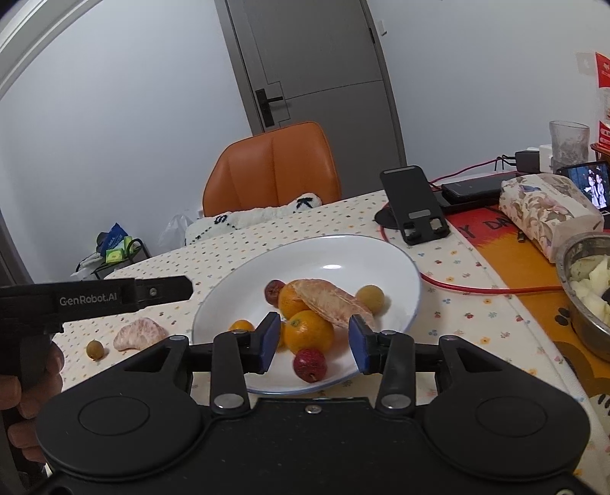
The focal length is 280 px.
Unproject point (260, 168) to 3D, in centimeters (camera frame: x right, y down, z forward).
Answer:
(-16.8, -26.1, 86.6)

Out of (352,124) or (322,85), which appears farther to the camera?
(352,124)

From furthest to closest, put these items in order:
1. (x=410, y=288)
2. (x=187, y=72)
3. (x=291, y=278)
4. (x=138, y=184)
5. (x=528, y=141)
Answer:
(x=138, y=184) → (x=187, y=72) → (x=528, y=141) → (x=291, y=278) → (x=410, y=288)

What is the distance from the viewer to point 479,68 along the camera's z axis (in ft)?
2.30

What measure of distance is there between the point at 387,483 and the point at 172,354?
70mm

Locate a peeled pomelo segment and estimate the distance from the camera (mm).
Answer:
(331, 300), 216 mm

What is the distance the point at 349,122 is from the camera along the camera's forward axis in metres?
1.62

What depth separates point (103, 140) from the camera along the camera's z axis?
1459 mm

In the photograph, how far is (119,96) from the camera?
1.35 m

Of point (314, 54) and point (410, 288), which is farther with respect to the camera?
point (314, 54)

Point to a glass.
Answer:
(568, 142)

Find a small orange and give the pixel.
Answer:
(241,326)

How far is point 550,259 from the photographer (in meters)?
0.22

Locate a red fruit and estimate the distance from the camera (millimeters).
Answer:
[310, 364], 188 millimeters

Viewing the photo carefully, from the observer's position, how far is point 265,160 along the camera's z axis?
0.86 metres

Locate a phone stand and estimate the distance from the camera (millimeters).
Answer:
(417,205), 358 millimeters

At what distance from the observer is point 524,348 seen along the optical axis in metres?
0.16

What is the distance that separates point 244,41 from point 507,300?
1.80 m

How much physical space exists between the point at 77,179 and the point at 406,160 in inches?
93.53

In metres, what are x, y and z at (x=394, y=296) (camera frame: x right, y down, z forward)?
(0.070, 0.040, 0.239)

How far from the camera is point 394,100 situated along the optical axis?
1.55 m

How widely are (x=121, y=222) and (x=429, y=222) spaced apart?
6.879ft

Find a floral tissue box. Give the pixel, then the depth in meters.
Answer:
(545, 209), 0.231 meters
